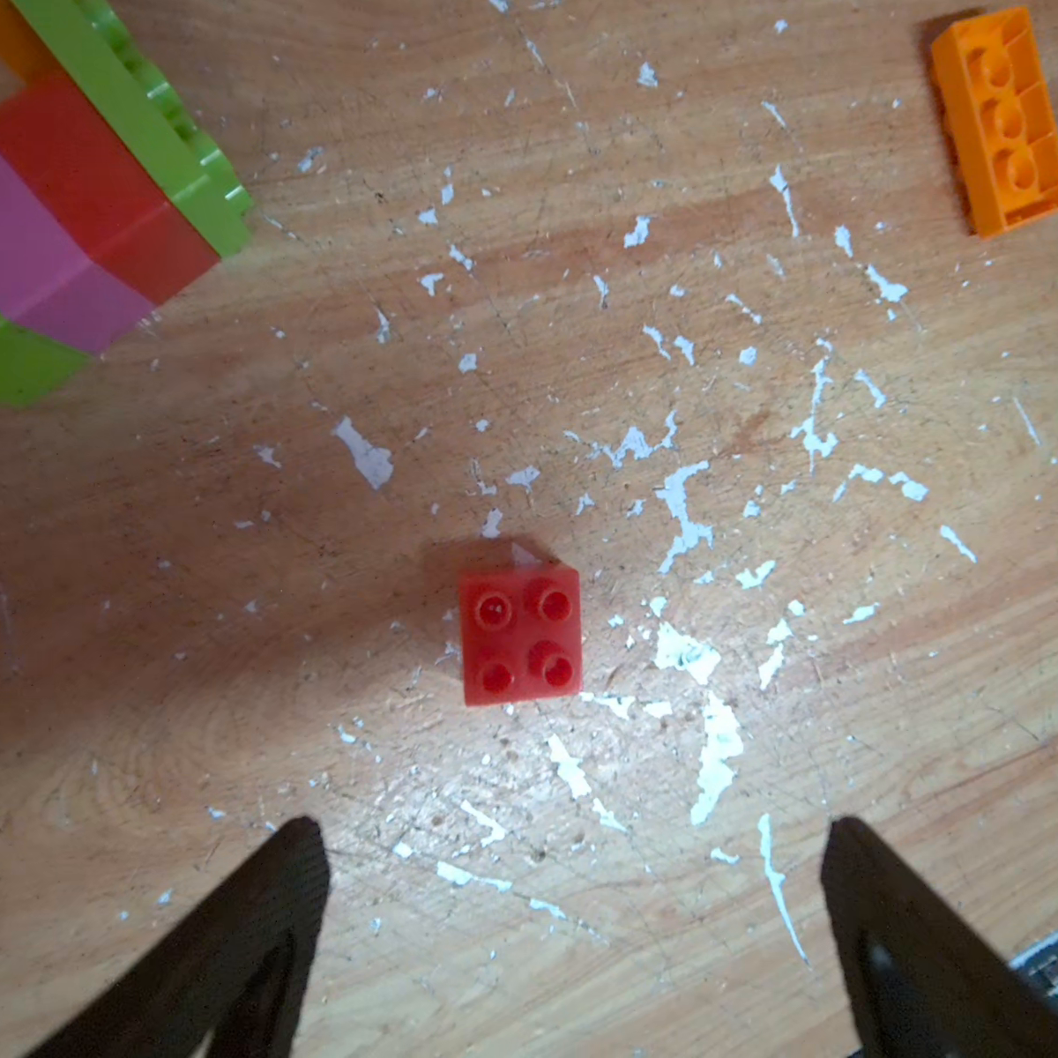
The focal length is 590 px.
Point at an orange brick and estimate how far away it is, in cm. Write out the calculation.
Location: (987, 71)
Opposite edges: (949, 135), (1051, 109)
Size in the image = sqrt((1051 - 949)^2 + (135 - 109)^2) = 105 px
True size ≈ 3.7 cm
Depth = focal length * true size / size in the image = 590 * 3.7 / 105 = 20.8 cm
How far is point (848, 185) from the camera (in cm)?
19.9
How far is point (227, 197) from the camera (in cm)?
13.8
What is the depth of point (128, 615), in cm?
15.2
